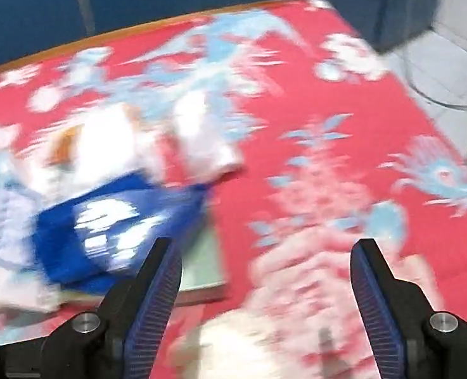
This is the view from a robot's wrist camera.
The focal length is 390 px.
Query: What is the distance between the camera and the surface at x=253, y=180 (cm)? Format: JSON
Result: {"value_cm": 26.3}
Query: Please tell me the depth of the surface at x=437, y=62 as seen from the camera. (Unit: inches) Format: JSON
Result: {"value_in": 47.0}
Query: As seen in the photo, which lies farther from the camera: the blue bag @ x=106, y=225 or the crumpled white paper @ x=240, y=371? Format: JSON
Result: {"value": "blue bag"}
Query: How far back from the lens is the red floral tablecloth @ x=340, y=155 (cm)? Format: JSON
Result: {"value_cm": 27.0}
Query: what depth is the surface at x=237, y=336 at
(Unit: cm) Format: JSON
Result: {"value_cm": 16.4}
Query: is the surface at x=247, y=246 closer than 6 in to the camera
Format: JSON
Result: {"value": false}
